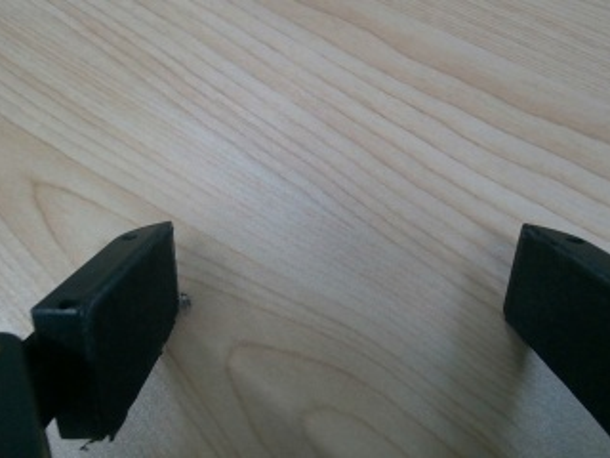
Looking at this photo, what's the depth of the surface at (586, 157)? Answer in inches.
roughly 4.9 inches

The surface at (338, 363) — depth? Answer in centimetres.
roughly 9.6 centimetres

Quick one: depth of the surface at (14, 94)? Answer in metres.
roughly 0.134 metres

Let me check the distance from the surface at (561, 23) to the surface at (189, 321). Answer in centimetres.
roughly 16.3 centimetres

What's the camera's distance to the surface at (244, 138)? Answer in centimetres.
roughly 12.6 centimetres

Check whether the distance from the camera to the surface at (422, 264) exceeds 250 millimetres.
no

